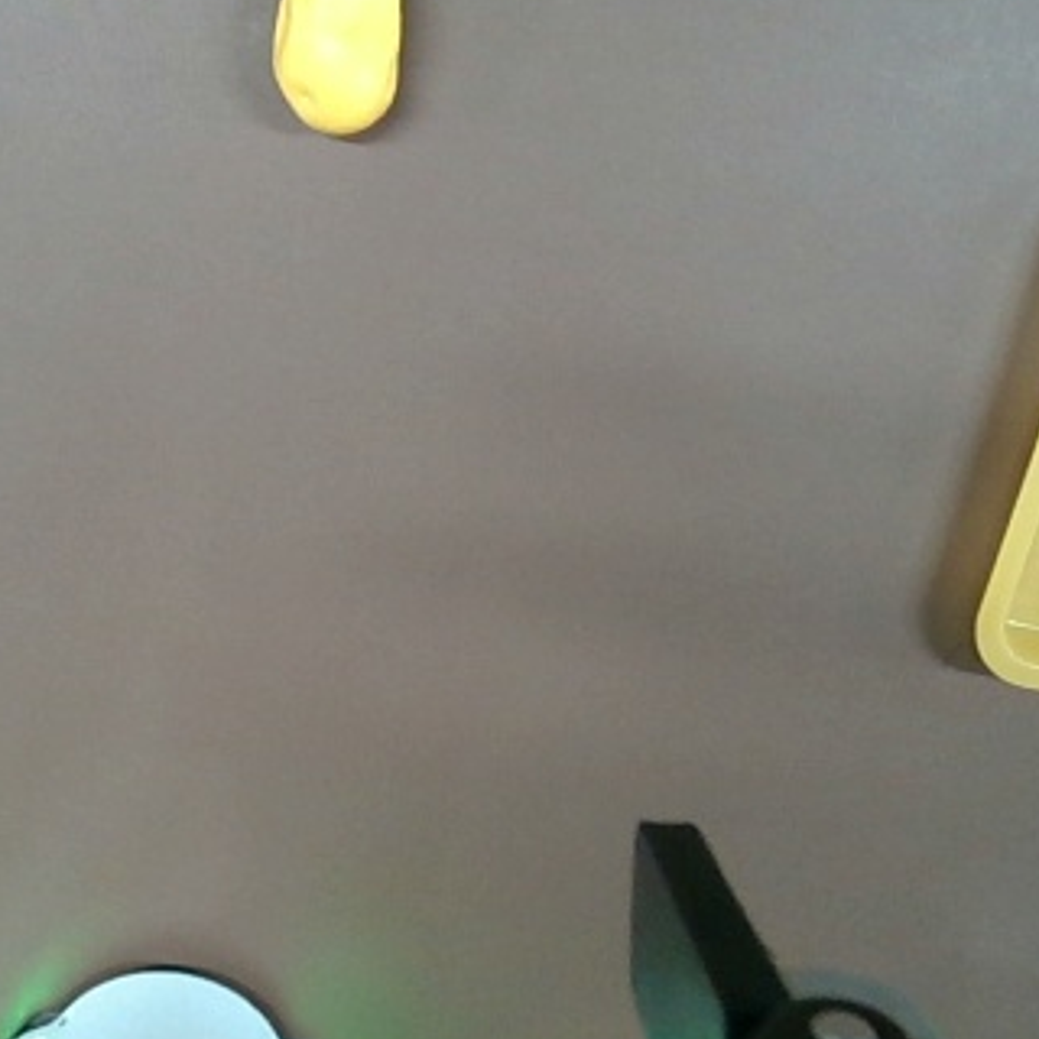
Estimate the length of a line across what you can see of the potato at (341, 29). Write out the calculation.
Real size ≈ 6.0 cm
Edges: (274, 29), (404, 29)
Size in the image = 404 − 274 = 130 px
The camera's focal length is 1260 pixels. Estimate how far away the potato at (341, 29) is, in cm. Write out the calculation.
Distance from the camera = focal length × real size / size in the image = 1260 × 6.0 / 130 = 58.2 cm
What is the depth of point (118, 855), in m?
0.705
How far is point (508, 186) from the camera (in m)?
0.621
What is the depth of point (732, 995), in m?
0.115
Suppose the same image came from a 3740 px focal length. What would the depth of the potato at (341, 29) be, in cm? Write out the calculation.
Distance from the camera = focal length × real size / size in the image = 3740 × 6.0 / 130 = 172.6 cm
